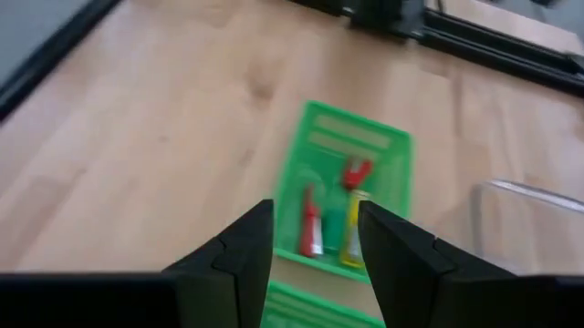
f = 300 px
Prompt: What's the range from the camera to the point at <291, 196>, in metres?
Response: The camera is 0.295 m from the point at <291, 196>.

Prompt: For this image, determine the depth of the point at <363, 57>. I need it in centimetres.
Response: Somewhere near 42.1 cm.

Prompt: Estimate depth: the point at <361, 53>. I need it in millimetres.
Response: I'd say 424 mm.

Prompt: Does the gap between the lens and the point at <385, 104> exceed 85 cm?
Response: nope

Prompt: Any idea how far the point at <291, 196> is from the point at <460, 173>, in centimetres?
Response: Roughly 21.2 cm.

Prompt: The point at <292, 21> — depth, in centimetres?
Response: About 42.9 cm from the camera.

